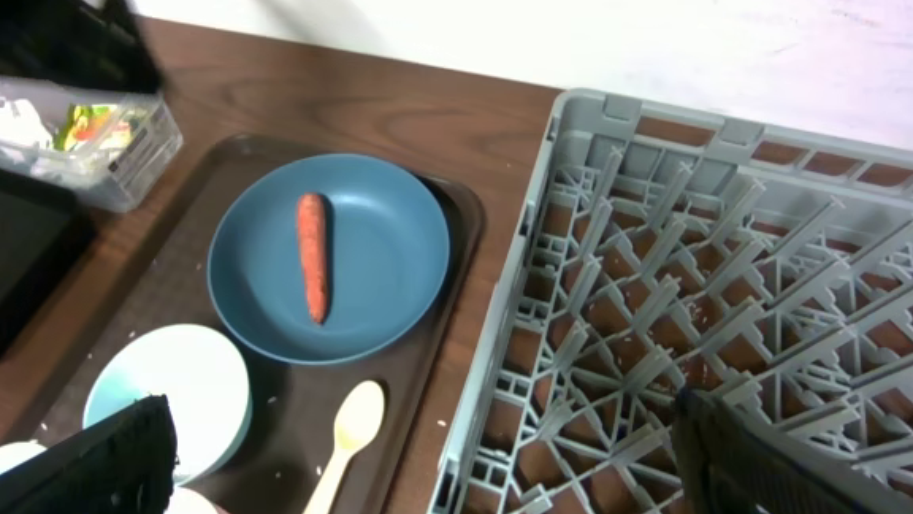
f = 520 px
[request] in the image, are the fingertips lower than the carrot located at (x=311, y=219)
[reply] yes
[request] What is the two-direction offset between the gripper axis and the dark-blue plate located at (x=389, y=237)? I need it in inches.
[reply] 1.0 inches to the left, 4.7 inches down
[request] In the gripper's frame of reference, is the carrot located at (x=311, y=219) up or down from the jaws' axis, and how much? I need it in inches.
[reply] 4.0 inches down
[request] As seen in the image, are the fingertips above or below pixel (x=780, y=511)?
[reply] above
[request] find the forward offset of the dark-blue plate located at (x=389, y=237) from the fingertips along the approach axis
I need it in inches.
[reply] 14.7 inches
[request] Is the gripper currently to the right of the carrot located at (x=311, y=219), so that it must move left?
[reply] yes
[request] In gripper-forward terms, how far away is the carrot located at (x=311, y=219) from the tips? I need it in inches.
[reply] 14.6 inches
